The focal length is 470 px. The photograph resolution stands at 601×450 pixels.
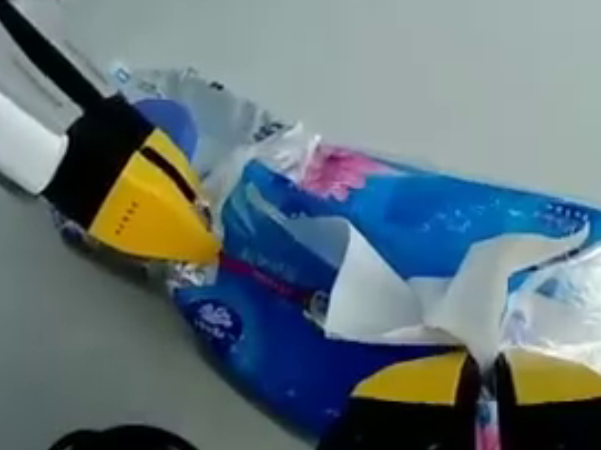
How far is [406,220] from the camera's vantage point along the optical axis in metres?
0.154

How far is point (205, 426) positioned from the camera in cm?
17.2

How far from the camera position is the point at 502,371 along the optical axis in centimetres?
10.2

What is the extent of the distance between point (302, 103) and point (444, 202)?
0.149 metres

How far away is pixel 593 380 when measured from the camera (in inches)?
3.21

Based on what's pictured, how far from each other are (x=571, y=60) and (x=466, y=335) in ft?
0.655

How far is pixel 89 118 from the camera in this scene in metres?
0.169

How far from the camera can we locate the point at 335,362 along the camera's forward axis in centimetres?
13.8

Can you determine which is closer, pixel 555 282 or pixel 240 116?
pixel 555 282

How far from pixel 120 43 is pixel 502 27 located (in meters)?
0.407

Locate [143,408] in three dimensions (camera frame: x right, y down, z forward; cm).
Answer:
(-7.4, 7.9, 18.6)

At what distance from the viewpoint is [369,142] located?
237mm

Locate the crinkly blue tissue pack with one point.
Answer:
[393,269]

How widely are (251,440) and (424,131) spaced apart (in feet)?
0.544

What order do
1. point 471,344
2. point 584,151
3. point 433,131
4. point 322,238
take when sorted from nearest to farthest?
1. point 471,344
2. point 322,238
3. point 584,151
4. point 433,131

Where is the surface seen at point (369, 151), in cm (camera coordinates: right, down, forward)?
(3.4, -3.7, 23.2)

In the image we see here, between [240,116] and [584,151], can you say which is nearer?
[584,151]

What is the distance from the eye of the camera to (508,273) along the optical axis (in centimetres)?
11.6
